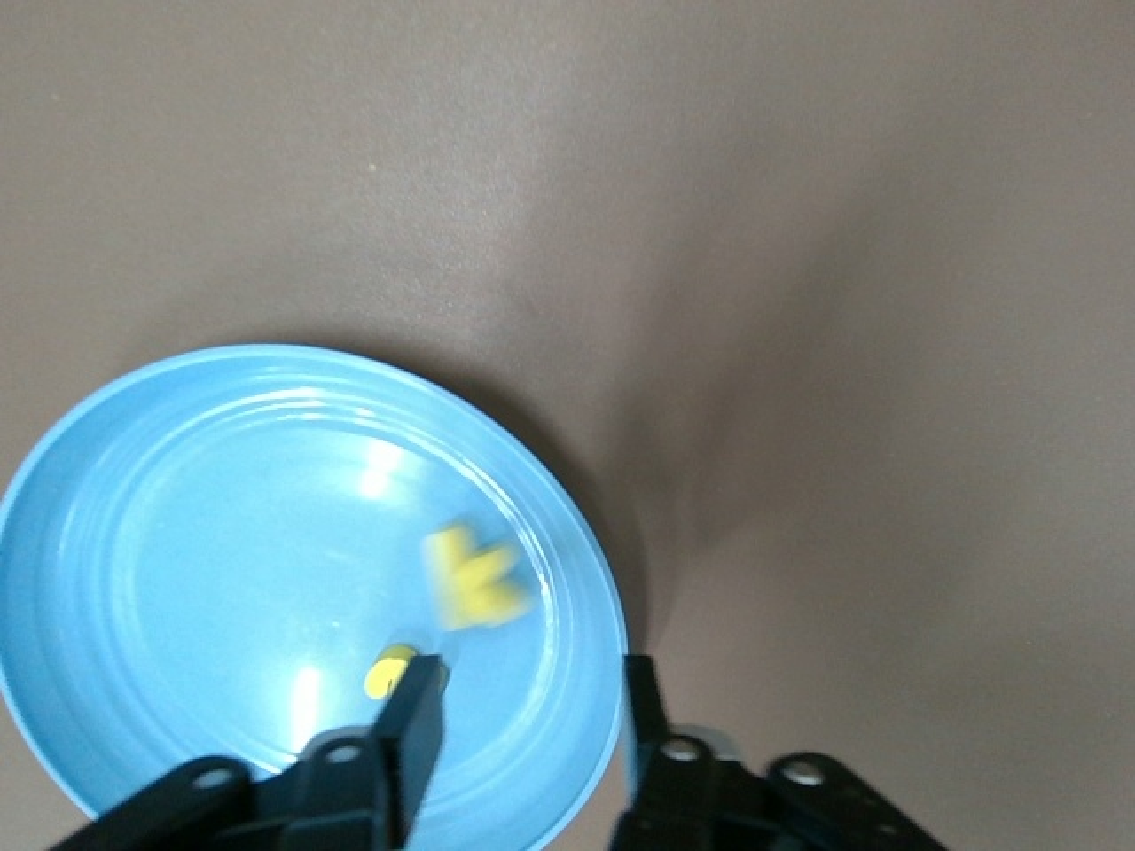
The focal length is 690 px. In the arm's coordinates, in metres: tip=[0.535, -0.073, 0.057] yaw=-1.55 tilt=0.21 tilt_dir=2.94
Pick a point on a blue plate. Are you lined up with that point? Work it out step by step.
Blue plate: pixel (160, 534)
Going straight down, the gripper lands at: (547, 582)
Error right in the image ≈ -0.126 m
Error up in the image ≈ 0.013 m
Image right, in the arm's axes = (cos(yaw), sin(yaw)) = (cos(-1.55), sin(-1.55)) = (0.021, -1.000)
Image up, in the arm's axes = (-sin(yaw), cos(yaw)) = (1.000, 0.021)
Move = error right × image right + error up × image up = -0.126 × (0.021, -1.000) + 0.013 × (1.000, 0.021) = (0.010, 0.126) m
Target = tip + move = (0.535, -0.073) + (0.010, 0.126) = (0.545, 0.053) m
Distance to move = √(0.010² + 0.126²) = 0.126 m
Lined up (within 0.02 m)? 0.126 ≥ 0.02, so no
